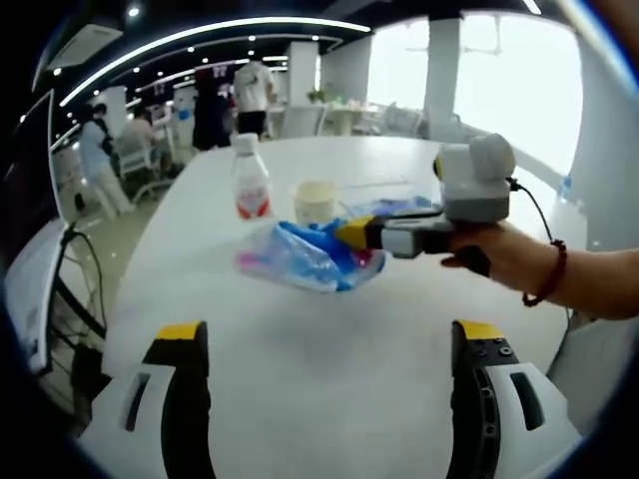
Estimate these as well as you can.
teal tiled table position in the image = teal tiled table not found
distance camera to the bottle at (251, 179) (cm) = 25.3
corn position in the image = no corn in this image
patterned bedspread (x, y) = patterned bedspread not found
line length point (435, 353) to point (406, 133) (cm) = 261.8
